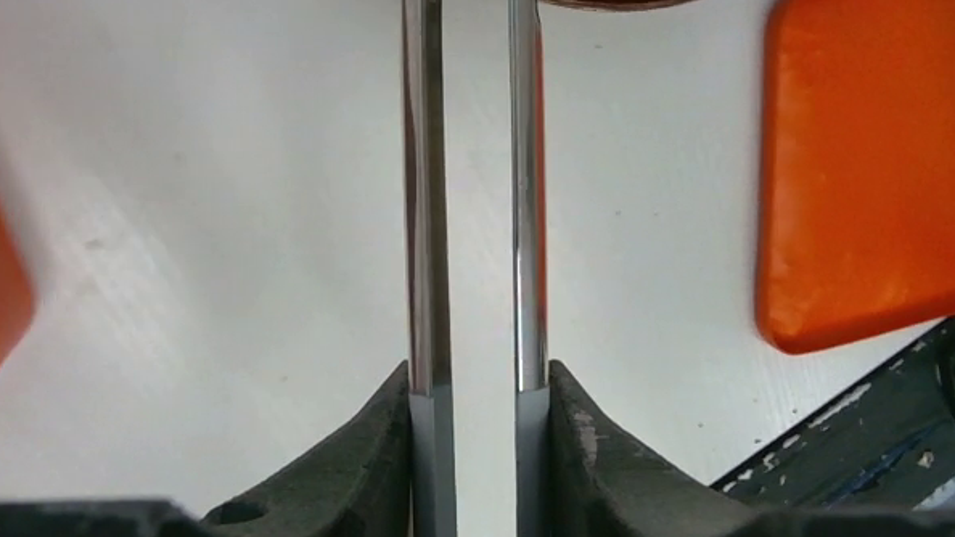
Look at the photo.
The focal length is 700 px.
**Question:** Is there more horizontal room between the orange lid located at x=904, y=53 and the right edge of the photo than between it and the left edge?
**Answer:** No

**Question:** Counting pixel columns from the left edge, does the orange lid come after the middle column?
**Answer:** Yes

